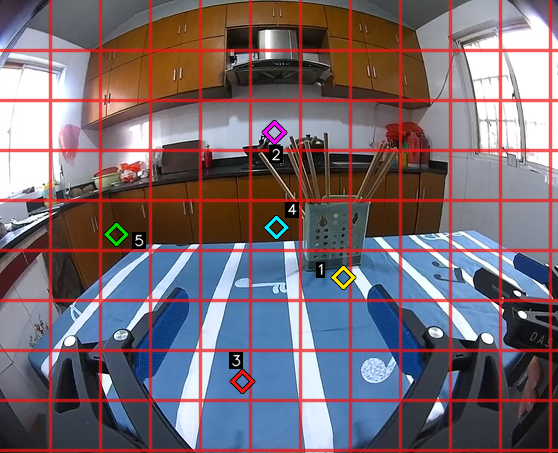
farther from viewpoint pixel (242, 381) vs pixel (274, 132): pixel (274, 132)
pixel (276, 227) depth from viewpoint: 5ft
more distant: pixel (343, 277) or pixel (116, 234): pixel (116, 234)
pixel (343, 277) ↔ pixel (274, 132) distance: 6ft
